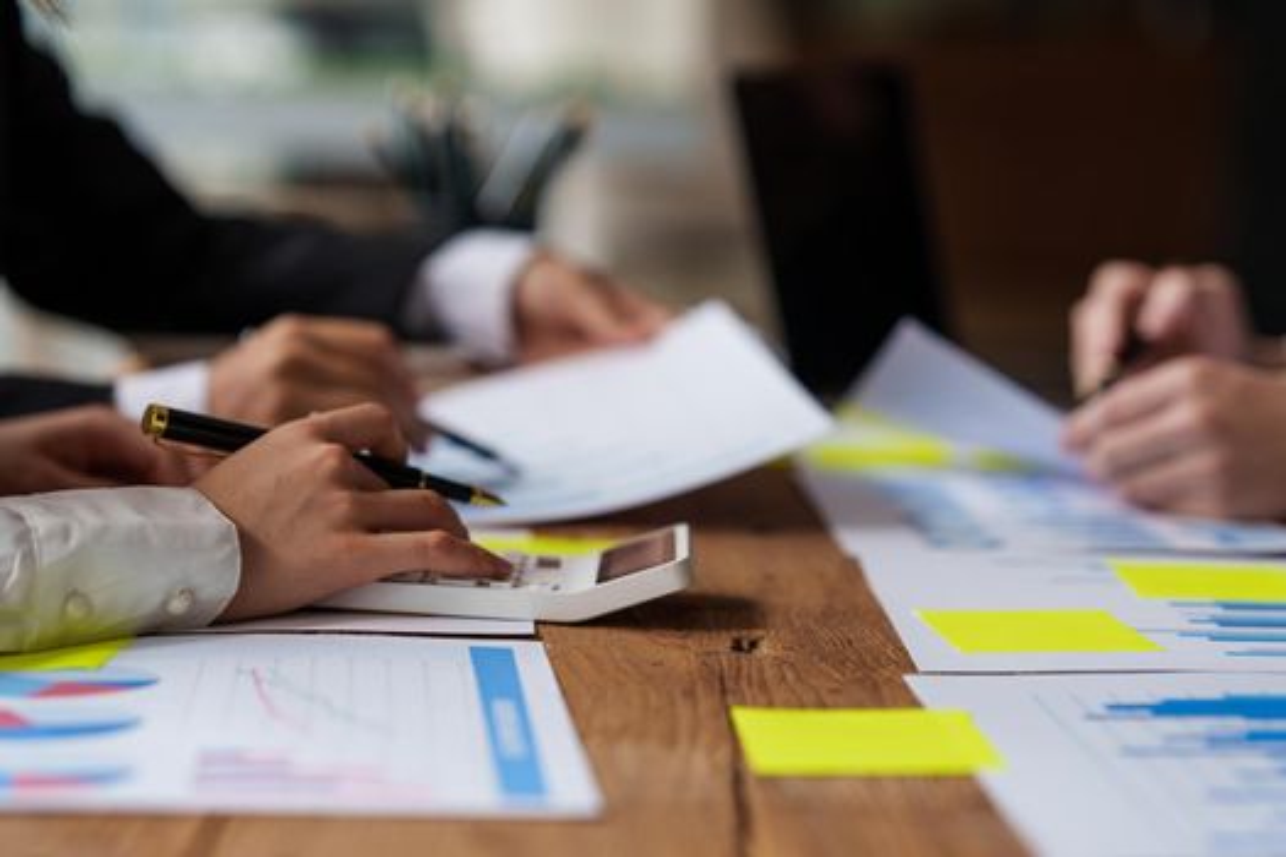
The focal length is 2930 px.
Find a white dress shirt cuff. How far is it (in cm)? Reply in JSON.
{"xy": [471, 292], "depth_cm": 176.0}
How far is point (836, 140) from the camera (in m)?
1.774
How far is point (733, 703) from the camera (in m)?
1.056
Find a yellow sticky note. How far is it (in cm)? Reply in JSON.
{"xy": [863, 743], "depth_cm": 101.9}
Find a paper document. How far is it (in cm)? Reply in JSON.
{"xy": [625, 422], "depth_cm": 146.7}
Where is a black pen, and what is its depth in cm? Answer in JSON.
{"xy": [248, 434], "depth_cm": 116.5}
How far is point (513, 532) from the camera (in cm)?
130.3
